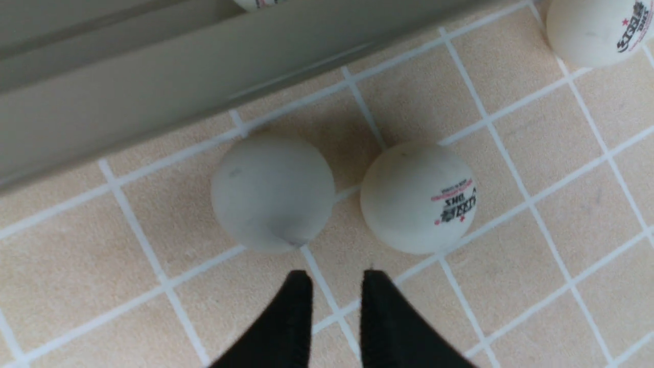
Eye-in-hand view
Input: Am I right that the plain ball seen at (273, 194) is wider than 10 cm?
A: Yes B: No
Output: B
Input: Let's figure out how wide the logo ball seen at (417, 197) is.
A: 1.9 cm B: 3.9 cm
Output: B
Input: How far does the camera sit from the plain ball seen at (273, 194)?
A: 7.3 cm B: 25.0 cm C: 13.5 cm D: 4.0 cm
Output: C
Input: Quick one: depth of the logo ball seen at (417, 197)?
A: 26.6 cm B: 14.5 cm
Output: B
